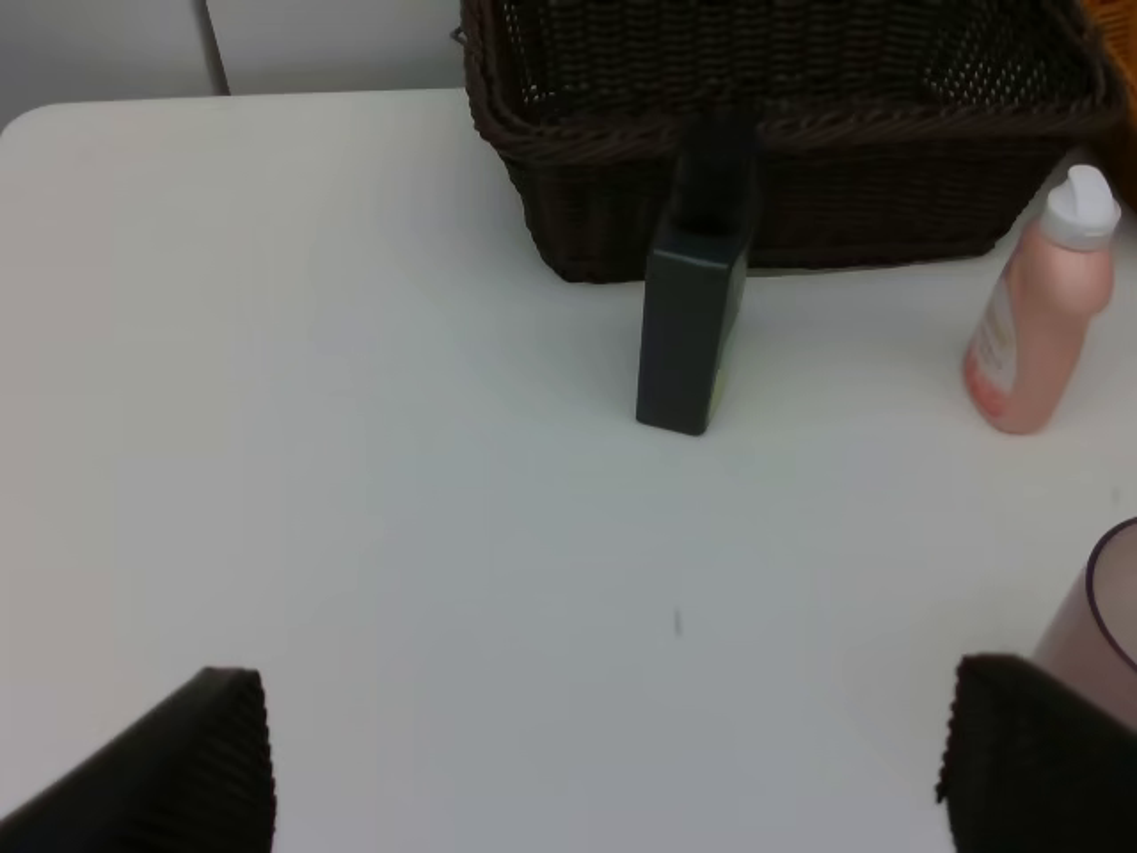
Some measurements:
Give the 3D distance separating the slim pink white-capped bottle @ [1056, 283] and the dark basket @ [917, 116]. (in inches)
3.9 inches

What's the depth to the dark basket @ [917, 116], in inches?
18.6 inches

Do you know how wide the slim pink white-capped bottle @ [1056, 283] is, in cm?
4.1 centimeters

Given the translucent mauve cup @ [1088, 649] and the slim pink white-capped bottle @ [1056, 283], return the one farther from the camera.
the slim pink white-capped bottle

